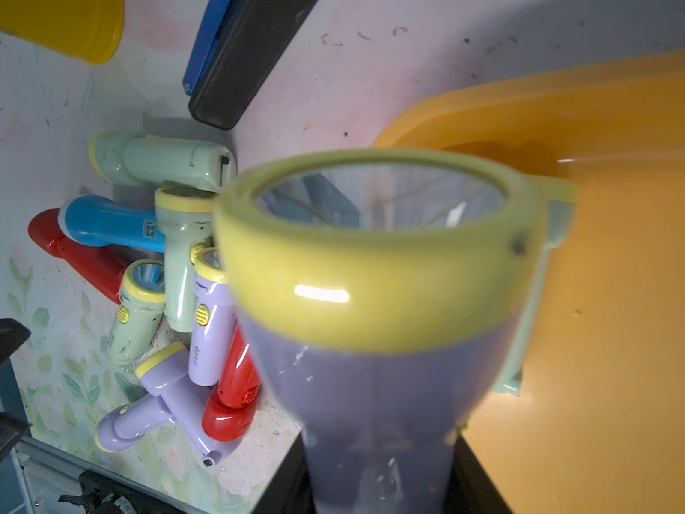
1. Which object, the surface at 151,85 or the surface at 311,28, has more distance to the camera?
The surface at 151,85 sits farther back.
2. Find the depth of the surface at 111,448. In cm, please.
I'd say 35.9 centimeters.
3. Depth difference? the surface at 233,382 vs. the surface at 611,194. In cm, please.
Looks like 11.0 centimeters.
